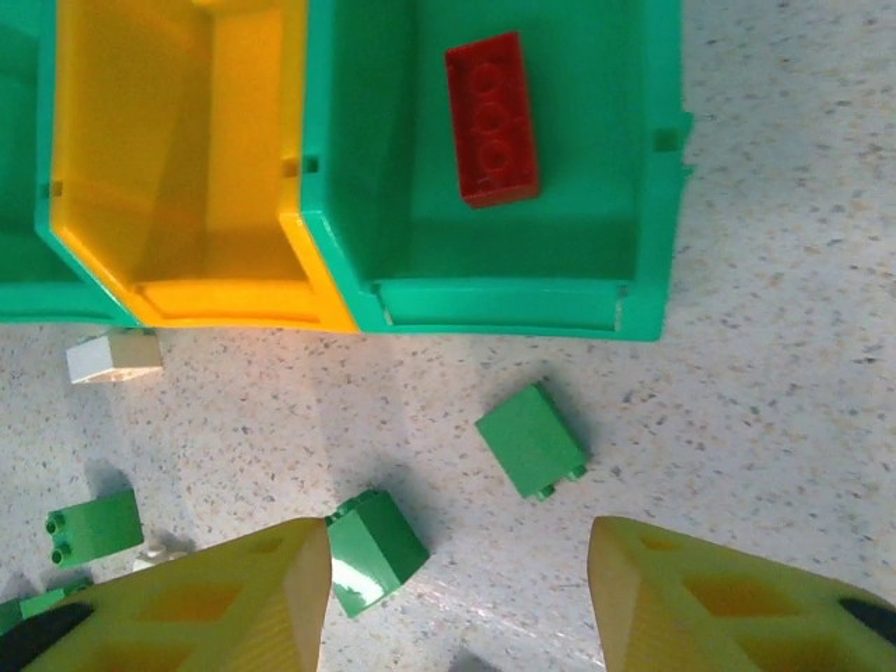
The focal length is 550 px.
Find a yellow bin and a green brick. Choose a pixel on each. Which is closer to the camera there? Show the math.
Yellow bin: pixel (182, 91), depth ~ 27.4 cm
Green brick: pixel (527, 434), depth ~ 22.7 cm
Compare the depths: 22.7 < 27.4
Answer: green brick
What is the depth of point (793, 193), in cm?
21.0
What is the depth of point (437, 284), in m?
0.208
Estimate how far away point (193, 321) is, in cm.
25.9
